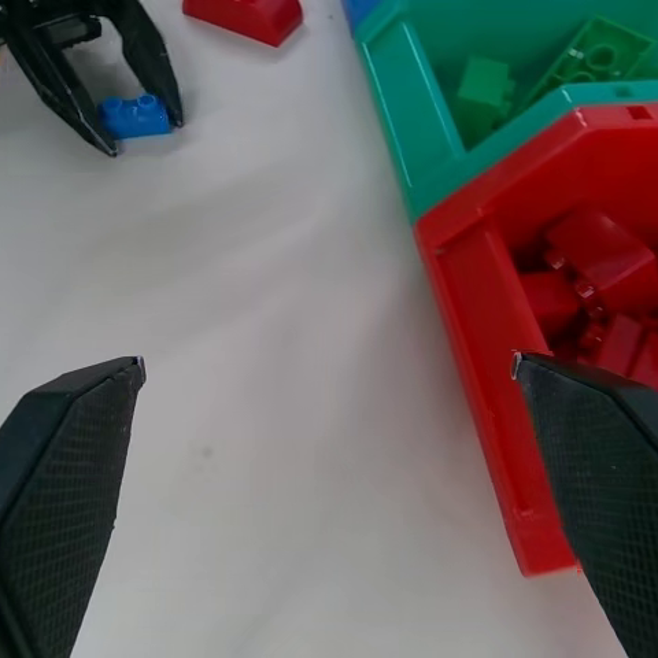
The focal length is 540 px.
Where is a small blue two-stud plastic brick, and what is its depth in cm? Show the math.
Pixel: (139, 117)
Edges: (101, 120), (165, 112)
Size in the image = √((165 - 101)² + (120 - 112)²) = 64 px
True size ≈ 2.9 cm
Distance from the camera = focal length × true size / size in the image = 540 × 2.9 / 64 = 24.5 cm
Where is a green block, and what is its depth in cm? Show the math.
Pixel: (483, 102)
Edges: (455, 95), (508, 113)
Size in the image = √((508 - 455)² + (113 - 95)²) = 56 px
True size ≈ 2.4 cm
Distance from the camera = focal length × true size / size in the image = 540 × 2.4 / 56 = 23.1 cm
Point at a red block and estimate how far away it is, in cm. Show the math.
Pixel: (613, 266)
Edges: (567, 218), (646, 311)
Size in the image = √((646 - 567)² + (311 - 218)²) = 122 px
True size ≈ 4.0 cm
Distance from the camera = focal length × true size / size in the image = 540 × 4.0 / 122 = 17.7 cm
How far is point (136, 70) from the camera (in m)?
0.26
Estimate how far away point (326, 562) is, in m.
0.16
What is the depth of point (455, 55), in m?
0.26
